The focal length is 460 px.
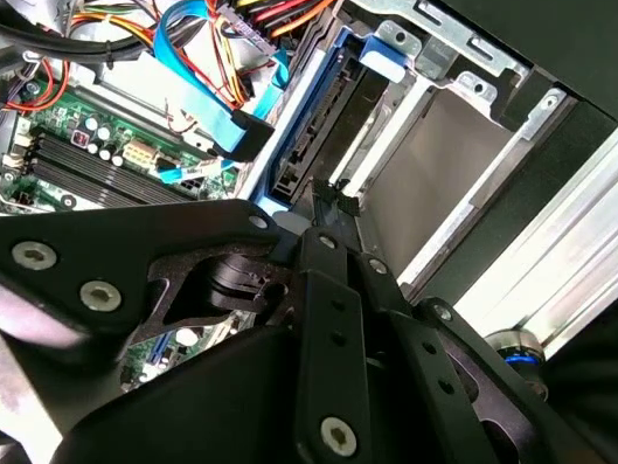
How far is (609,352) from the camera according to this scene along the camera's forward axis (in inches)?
17.84

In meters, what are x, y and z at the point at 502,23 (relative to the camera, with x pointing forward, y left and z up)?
(0.152, -0.063, 0.067)

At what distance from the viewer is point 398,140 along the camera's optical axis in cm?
34.4

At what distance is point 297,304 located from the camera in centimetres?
9.3

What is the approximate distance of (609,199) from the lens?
382mm

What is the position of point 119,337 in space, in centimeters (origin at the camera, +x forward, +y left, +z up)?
(6.7, 2.8, -1.6)

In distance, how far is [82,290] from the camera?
2.69 inches

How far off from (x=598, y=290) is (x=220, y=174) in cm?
35.5

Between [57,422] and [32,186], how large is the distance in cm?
33.4

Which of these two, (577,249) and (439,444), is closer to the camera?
(439,444)

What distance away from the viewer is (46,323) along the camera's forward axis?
63 mm

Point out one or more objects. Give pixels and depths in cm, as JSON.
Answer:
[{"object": "disk", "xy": [319, 126], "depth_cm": 18.8}]

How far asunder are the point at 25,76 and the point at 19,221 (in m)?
0.267

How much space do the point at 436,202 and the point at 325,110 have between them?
96 mm

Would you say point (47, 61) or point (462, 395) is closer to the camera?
point (462, 395)

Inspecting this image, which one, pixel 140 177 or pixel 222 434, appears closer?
pixel 222 434

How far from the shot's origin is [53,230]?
76mm

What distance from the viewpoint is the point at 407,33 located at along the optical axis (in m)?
0.165
